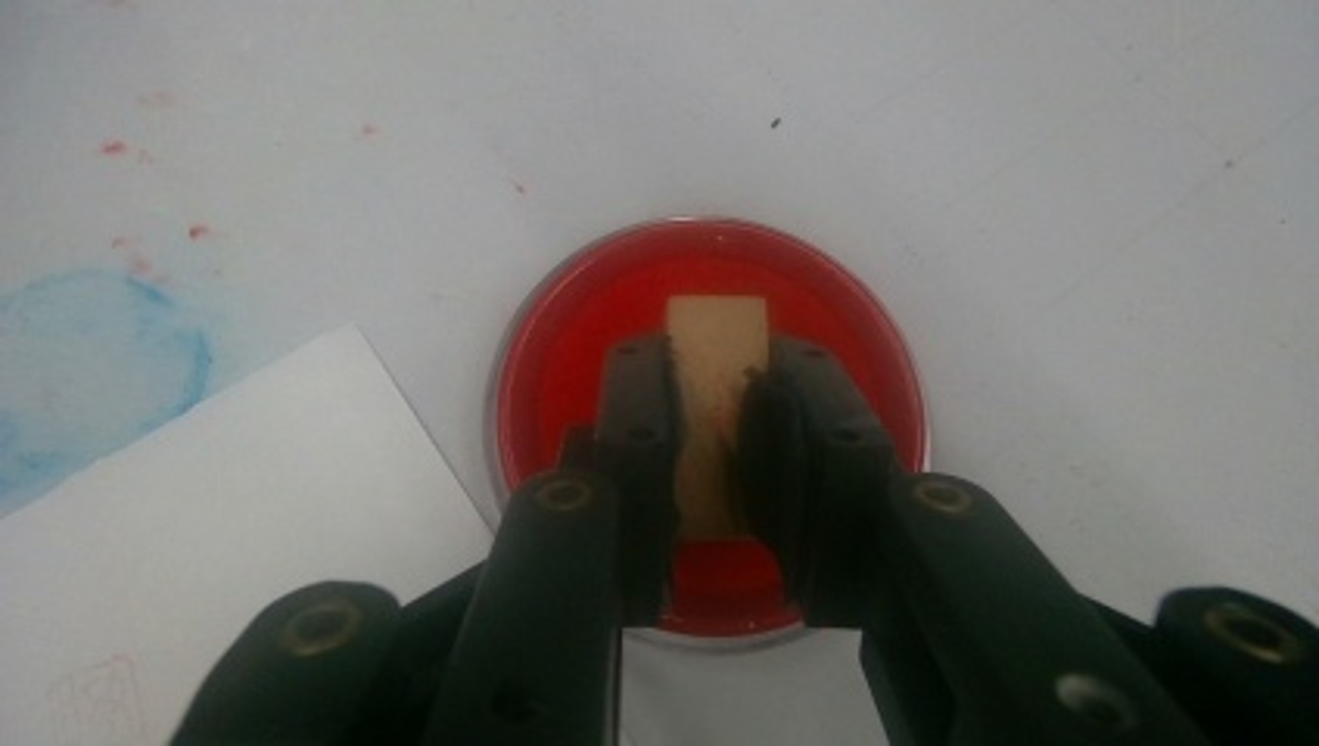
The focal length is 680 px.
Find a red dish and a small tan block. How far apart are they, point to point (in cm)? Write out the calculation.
Red dish: at (589, 321), depth ≈ 12.6 cm
Small tan block: at (717, 374), depth ≈ 9.7 cm
Offset across the image ≈ 2.3 cm
Depth offset = 12.6 − 9.7 = 2.9 cm
Total distance = √(offset across the image² + depth offset²) = √(2.3² + 2.9²) = 3.7 cm
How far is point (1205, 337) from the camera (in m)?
0.148
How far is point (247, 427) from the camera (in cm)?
12.8
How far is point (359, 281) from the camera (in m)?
0.140
